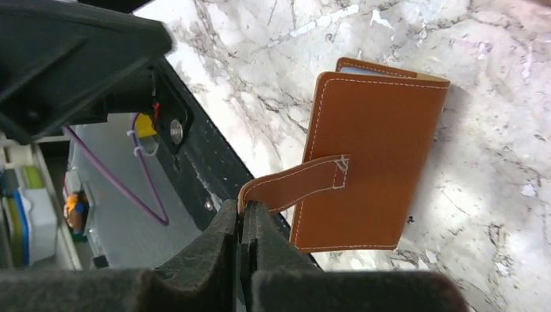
For the spot at pixel <194, 186> and the spot at pixel <279, 202>, how much farther from the camera is the first? -> The gap is 258 mm.
What's the distance from my viewpoint to the spot at pixel <302, 203>? -> 189 mm, roughly.
Checking: how far is the spot at pixel <79, 107> from my camera right now? -> Its depth is about 156 mm.
